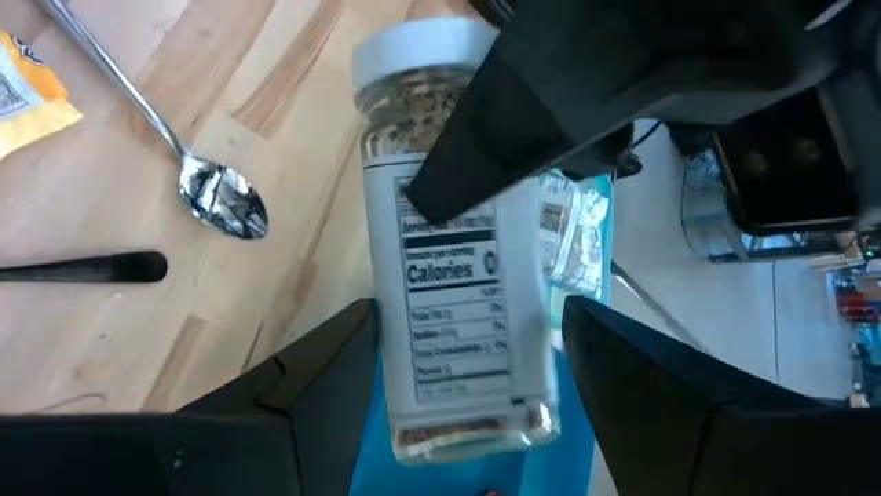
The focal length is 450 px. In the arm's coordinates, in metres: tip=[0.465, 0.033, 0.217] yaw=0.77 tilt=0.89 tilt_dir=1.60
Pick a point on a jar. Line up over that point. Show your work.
Jar: pixel (448, 310)
Where the gripper would land: (481, 322)
Gap right in the image ~ -0.007 m
Gap up in the image ~ 0.003 m
Image right, in the arm's axes = (cos(yaw), sin(yaw)) = (cos(0.77), sin(0.77)) = (0.718, 0.696)
Image up, in the arm's axes = (-sin(yaw), cos(yaw)) = (-0.696, 0.718)
Move = gap right * image right + gap up * image up = -0.007 * (0.718, 0.696) + 0.003 * (-0.696, 0.718) = (-0.007, -0.003) m
Target = tip + move = (0.465, 0.033) + (-0.007, -0.003) = (0.458, 0.030) m
Distance to move = sqrt((-0.007)**2 + (-0.003)**2) = 0.008 m
Lined up before the move (within 0.02 m)? 0.008 < 0.02, so yes
